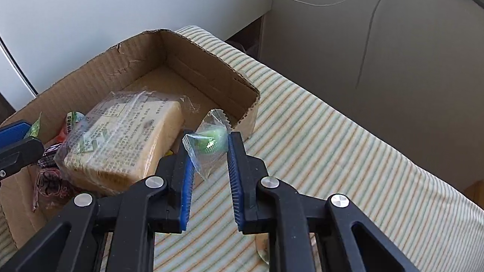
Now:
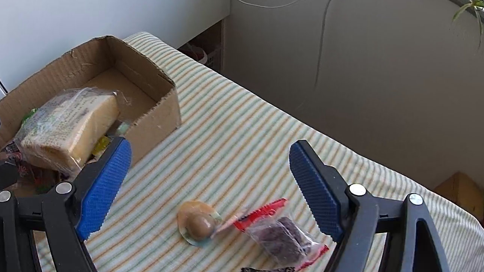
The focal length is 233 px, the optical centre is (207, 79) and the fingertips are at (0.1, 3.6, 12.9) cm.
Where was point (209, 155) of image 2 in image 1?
[287, 167]
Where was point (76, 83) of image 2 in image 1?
[121, 83]
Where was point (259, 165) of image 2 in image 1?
[336, 177]
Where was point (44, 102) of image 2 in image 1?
[86, 107]
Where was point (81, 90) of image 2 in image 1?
[138, 94]
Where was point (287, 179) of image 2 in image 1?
[361, 191]
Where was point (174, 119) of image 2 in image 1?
[249, 129]
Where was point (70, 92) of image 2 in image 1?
[122, 97]
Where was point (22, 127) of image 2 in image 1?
[61, 139]
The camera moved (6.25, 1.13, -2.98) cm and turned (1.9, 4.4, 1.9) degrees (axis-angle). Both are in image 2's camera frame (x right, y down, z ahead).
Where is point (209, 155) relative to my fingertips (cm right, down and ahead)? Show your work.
In image 1: (287, 167)
Lens distortion: too large to triangulate
Depth ≈ 24.0 cm
Right of the camera ≈ 0.2 cm
Down from the camera ≈ 8.1 cm
From the fingertips = (right, down, depth) - fingertips = (0.2, 8.1, 24.0) - (0.1, 3.6, 12.9) = (0.1, 4.5, 11.1) cm
Would the fingertips close on that exact spot? no
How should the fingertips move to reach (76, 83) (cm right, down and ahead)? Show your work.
In image 1: (121, 83)
Lens distortion: too large to triangulate
Depth ≈ 30.1 cm
Right of the camera ≈ -19.2 cm
Down from the camera ≈ 0.6 cm
From the fingertips = (right, down, depth) - fingertips = (-19.2, 0.6, 30.1) - (0.1, 3.6, 12.9) = (-19.3, -3.0, 17.2) cm
Would the fingertips close on that exact spot? no
